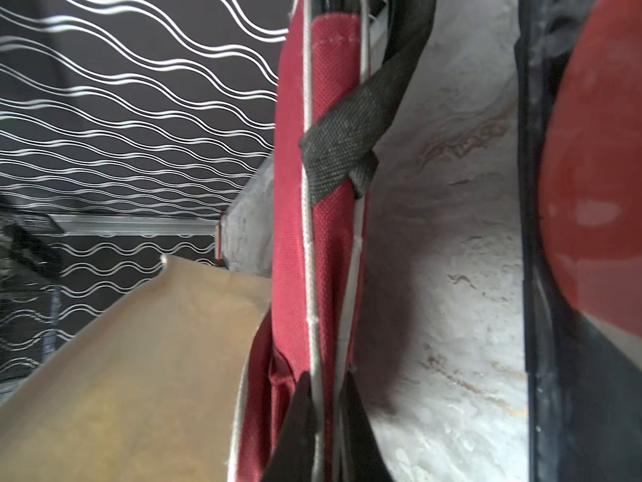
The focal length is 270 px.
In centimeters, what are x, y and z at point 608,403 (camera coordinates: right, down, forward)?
(8.1, 4.3, 7.1)

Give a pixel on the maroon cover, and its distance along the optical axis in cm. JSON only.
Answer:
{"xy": [327, 104], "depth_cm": 7.1}

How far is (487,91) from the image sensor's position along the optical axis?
0.12 meters

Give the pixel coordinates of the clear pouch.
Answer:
(627, 209)

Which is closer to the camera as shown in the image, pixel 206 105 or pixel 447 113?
pixel 447 113

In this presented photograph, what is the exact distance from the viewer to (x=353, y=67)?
7.0 centimetres

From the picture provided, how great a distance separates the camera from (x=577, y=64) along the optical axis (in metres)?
0.08

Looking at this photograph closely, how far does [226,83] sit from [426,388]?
0.32m

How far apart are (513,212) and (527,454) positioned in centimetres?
9.5

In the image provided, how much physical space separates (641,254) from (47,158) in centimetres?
60.8

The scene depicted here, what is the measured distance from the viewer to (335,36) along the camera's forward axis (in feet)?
0.23

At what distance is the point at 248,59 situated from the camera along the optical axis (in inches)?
10.61

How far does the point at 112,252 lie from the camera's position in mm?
642

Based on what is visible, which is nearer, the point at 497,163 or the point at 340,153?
the point at 340,153

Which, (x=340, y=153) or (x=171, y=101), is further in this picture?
(x=171, y=101)

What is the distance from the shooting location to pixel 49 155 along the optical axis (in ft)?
1.35

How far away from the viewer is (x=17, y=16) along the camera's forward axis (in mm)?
226

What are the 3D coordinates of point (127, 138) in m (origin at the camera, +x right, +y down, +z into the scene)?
(-0.263, -0.131, 0.384)

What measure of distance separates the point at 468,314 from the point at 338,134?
110 mm
